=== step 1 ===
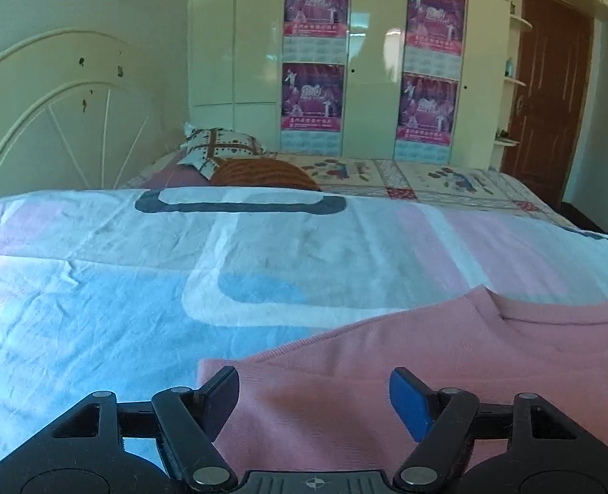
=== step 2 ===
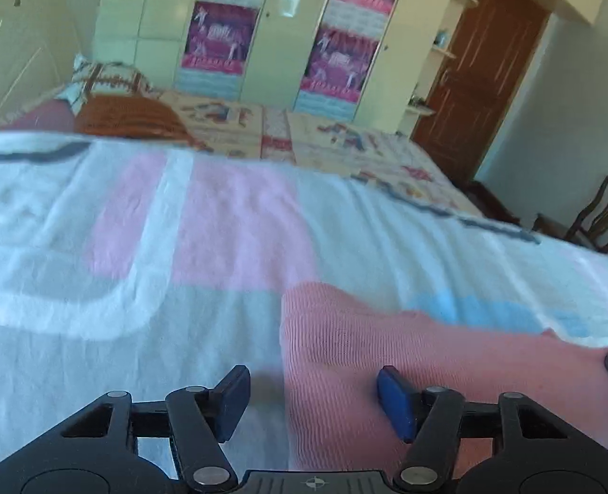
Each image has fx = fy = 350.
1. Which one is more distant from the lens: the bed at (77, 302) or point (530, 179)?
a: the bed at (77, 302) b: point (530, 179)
b
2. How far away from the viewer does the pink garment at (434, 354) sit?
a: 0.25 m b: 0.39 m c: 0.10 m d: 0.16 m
d
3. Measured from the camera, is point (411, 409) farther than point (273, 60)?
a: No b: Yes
a
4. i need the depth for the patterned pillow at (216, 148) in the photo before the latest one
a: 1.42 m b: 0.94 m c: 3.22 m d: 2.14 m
a
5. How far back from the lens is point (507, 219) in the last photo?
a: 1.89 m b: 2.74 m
b
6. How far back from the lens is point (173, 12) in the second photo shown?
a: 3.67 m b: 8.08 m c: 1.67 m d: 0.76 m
c
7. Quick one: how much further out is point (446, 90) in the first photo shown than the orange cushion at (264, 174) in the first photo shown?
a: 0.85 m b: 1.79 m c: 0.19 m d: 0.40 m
a
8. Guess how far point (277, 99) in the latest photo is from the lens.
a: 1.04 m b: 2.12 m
b
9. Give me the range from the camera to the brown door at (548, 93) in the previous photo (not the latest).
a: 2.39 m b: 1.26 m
a
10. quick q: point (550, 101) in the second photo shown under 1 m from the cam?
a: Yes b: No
b
